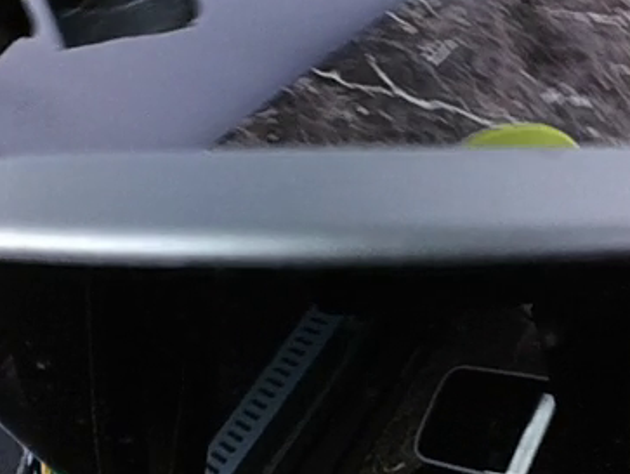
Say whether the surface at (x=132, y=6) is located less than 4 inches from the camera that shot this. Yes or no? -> No
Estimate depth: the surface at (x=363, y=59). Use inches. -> I'd estimate 25.7 inches.
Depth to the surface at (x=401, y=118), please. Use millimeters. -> Around 561 millimeters.
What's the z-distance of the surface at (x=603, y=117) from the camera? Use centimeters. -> That's 44.9 centimeters.
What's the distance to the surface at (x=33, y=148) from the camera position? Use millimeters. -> Close to 624 millimeters.
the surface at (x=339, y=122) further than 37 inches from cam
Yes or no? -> No
